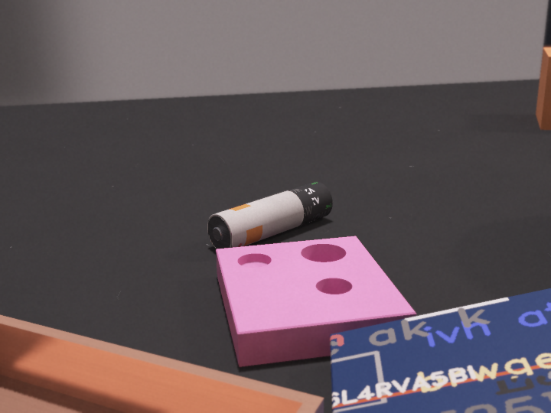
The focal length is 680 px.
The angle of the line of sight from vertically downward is 70 deg.
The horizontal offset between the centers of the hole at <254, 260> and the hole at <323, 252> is 28 millimeters.
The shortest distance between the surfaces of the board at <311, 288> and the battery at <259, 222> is 17 millimeters.
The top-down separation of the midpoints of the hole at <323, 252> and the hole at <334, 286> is 30 millimeters.
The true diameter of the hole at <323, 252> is 18 millimeters.
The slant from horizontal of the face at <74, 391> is 90 deg.
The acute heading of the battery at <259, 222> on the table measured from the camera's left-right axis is 42 deg.
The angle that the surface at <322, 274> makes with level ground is 1 deg.
